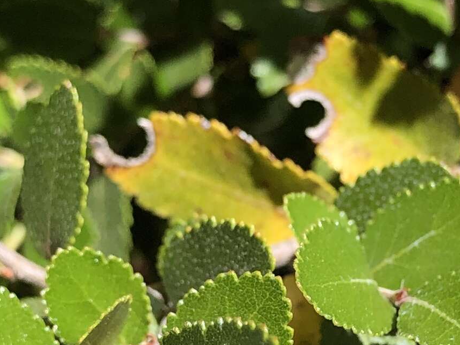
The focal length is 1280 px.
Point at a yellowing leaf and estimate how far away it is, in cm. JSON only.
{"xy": [212, 174], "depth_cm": 13.4}
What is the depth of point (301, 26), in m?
0.152
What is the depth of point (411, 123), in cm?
13.7
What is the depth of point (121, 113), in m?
0.151
